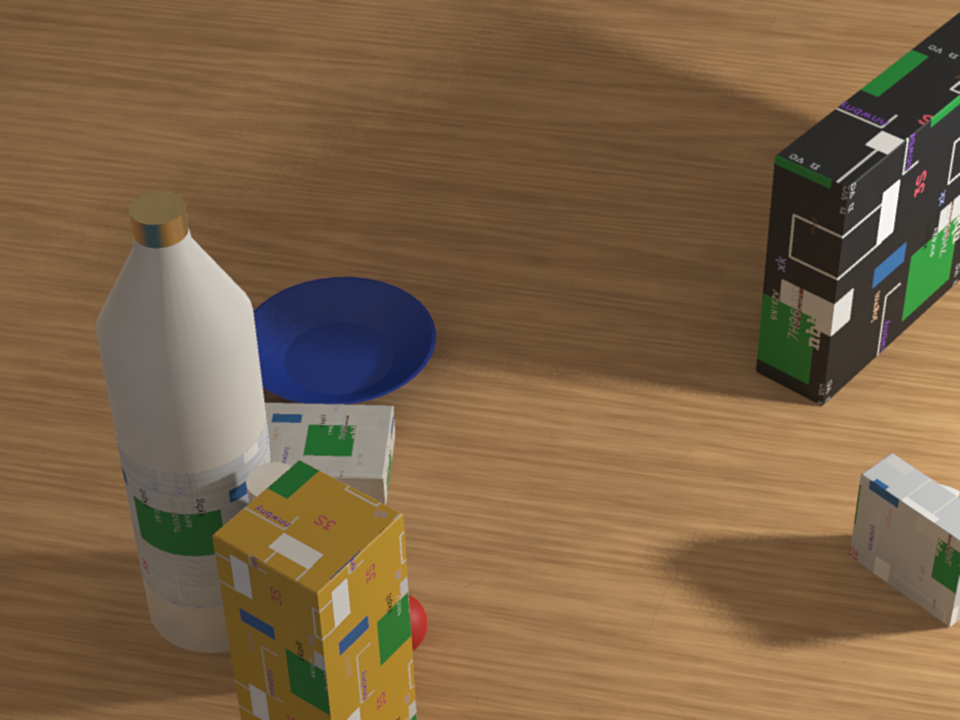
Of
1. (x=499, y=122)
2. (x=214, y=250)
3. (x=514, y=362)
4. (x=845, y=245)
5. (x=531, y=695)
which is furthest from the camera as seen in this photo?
(x=499, y=122)

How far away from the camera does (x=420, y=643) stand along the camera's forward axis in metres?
1.252

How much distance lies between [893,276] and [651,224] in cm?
23.0

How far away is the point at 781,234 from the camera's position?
136.4 centimetres

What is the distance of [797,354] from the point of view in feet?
4.642

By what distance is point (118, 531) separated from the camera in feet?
4.428

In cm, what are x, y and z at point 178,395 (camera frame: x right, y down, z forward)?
(-16.6, 2.0, 112.8)

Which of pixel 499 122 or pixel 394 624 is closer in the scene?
pixel 394 624

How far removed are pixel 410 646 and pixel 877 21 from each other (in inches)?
35.67

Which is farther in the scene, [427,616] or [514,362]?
[514,362]

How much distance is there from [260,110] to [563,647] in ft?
2.098

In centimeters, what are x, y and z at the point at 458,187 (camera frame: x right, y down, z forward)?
(-1.7, -13.7, 162.9)

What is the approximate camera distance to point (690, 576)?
4.293 ft

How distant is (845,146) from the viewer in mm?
1336

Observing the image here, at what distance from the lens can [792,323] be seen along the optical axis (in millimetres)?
1402

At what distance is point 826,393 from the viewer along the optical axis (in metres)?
1.421

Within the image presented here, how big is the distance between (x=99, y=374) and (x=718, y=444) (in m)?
0.444

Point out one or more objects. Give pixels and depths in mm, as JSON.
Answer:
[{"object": "plate", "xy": [341, 340], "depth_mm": 1485}]
